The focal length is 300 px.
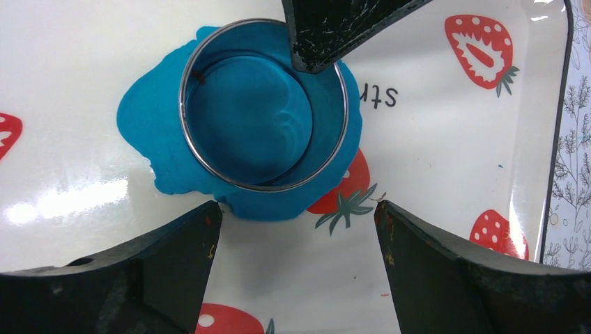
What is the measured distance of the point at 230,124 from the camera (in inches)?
5.91

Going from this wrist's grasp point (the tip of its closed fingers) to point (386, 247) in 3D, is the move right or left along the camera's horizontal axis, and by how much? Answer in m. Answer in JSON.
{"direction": "right", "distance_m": 0.039}

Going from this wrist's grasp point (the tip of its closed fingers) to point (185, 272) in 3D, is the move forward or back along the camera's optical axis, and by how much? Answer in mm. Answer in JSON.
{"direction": "back", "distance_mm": 44}

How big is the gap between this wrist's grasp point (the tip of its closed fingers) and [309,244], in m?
0.032

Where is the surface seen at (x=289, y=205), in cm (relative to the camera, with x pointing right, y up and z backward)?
(-0.5, -1.9, -16.3)

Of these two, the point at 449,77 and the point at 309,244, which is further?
the point at 449,77

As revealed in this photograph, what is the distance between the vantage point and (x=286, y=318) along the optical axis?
16.7cm

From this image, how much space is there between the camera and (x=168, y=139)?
14.4 centimetres

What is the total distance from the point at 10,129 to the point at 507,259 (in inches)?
7.31

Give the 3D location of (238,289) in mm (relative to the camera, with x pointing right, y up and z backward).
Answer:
(-31, -63, -158)

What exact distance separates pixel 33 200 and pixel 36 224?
0.035 feet

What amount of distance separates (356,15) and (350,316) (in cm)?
16.1

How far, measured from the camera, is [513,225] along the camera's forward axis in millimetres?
217

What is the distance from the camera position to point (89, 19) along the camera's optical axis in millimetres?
132

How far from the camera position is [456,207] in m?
0.200

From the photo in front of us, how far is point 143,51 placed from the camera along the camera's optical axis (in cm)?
14.0

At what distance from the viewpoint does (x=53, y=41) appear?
0.422ft

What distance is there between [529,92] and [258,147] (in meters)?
0.202

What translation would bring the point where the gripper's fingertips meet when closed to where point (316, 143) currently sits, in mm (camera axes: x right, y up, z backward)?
(11, 32, -11)

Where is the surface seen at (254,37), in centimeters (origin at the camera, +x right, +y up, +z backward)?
(-2.0, 6.1, -13.7)

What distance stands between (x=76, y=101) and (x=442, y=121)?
7.90 inches

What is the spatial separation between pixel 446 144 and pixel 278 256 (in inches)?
5.06

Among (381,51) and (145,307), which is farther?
(381,51)

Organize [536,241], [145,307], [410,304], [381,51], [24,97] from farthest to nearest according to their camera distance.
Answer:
[536,241] > [381,51] > [24,97] > [410,304] > [145,307]

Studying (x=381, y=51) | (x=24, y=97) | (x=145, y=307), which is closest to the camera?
(x=145, y=307)

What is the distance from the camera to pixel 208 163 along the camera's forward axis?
0.454ft

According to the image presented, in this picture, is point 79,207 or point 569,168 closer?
point 79,207
